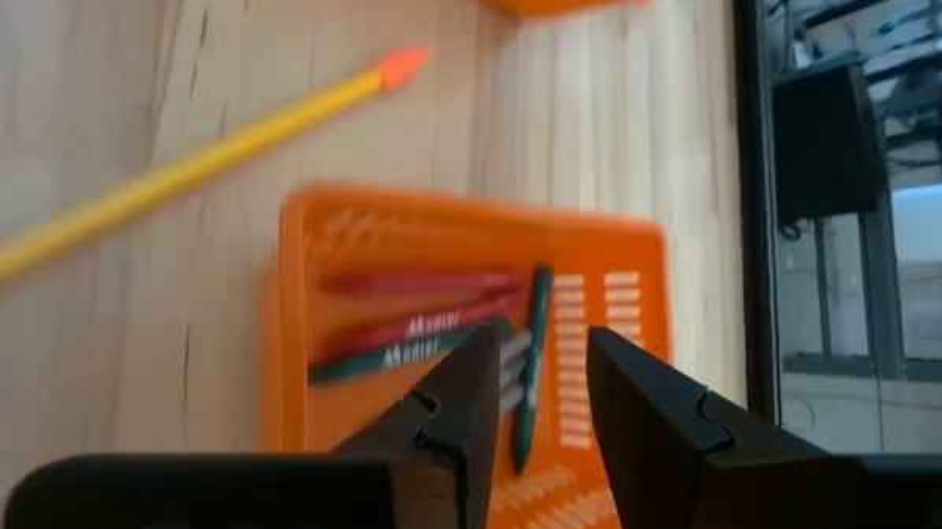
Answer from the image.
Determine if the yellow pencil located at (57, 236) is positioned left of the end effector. yep
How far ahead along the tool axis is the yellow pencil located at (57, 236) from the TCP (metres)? 0.018 m or so.
